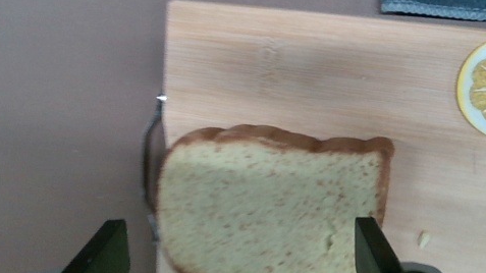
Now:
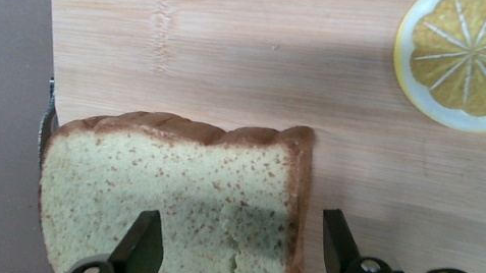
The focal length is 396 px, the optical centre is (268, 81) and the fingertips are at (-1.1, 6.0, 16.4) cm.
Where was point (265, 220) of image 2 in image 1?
[358, 208]
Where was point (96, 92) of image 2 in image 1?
[204, 108]
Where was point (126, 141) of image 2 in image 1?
[243, 149]
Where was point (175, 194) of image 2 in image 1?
[284, 189]
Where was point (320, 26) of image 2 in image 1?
[401, 64]
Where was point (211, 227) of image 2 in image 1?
[313, 214]
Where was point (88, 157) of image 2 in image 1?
[206, 162]
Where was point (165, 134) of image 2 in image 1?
[279, 144]
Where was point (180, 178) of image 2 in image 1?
[289, 178]
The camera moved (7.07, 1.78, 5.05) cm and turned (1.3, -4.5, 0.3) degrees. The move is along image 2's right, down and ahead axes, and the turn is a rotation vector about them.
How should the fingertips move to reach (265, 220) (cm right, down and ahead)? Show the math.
In image 1: (358, 208)
Lens distortion: small
Corrected for the turn = (358, 208) rotated by (-1.3, 4.5, -0.3) degrees = (393, 220)
Parallax in x = 393 - 265 = 128 px
Pixels from centre = 393 - 268 = 125 px
Depth = (focal length × move right - pixels from centre × move ahead) / parallax = (396 × 7.07 - 125 × 5.05) / 128 = (2799.72 - 631.25) / 128 = 2168.47 / 128 = 16.9 cm
Right of the camera = (x - centre x) × depth / focal length = (265 - 268) × 16.9 / 396 = -0.1 cm
Down from the camera = (y - centre y) × depth / focal length = (220 - 81) × 16.9 / 396 = 5.9 cm
Offset = (right, down, depth) - fingertips = (-0.1, 5.9, 16.9) - (-1.1, 6.0, 16.4) = (1.0, -0.1, 0.5) cm
Is that point where the fingertips would close? maybe
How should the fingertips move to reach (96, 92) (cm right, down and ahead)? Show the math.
In image 1: (204, 108)
Lens distortion: small
Corrected for the turn = (204, 108) rotated by (-1.3, 4.5, -0.3) degrees = (236, 117)
Parallax in x = 236 - 96 = 140 px
Pixels from centre = 236 - 268 = -32 px
Depth = (focal length × move right - pixels from centre × move ahead) / parallax = (396 × 7.07 - (-32) × 5.05) / 140 = (2799.72 - (-161.6)) / 140 = 2961.32 / 140 = 21.2 cm
Right of the camera = (x - centre x) × depth / focal length = (96 - 268) × 21.2 / 396 = -9.2 cm
Down from the camera = (y - centre y) × depth / focal length = (92 - 81) × 21.2 / 396 = 0.6 cm
Offset = (right, down, depth) - fingertips = (-9.2, 0.6, 21.2) - (-1.1, 6.0, 16.4) = (-8.1, -5.4, 4.8) cm
Is that point where the fingertips would close? no
